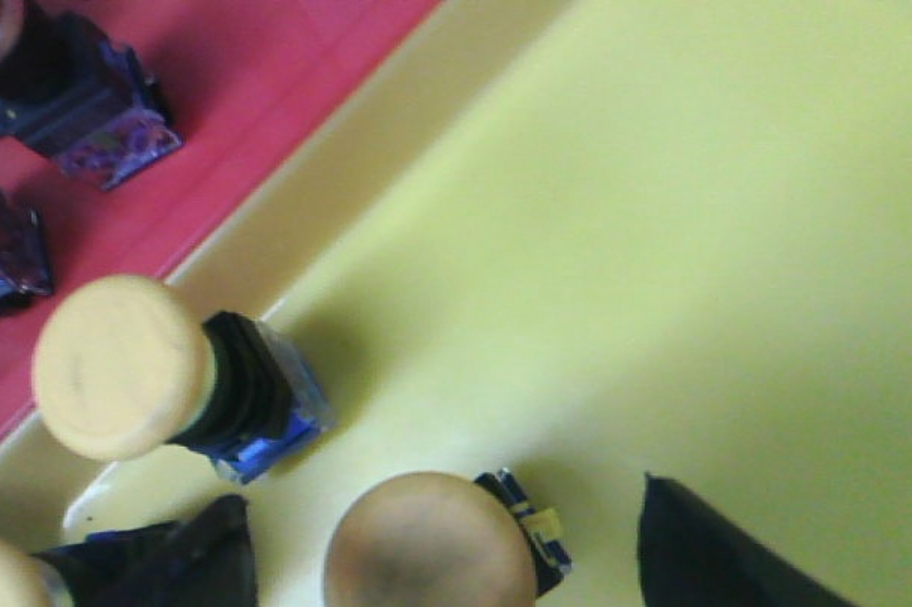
Is the yellow tray near <600, 243> rightward of where the gripper currently is?
Yes.
What's the remaining forward stroke to the round yellow dome-capped button near <123, 366>? In millimeters, please.
About 38 mm.
How far is the red tray near <254, 75> displaced sideways from the gripper fingers? In millimeters, please.
Left 65 mm.
Along the gripper's pointing direction, would the yellow tray near <600, 243> lie beyond a 200 mm advance?
No.
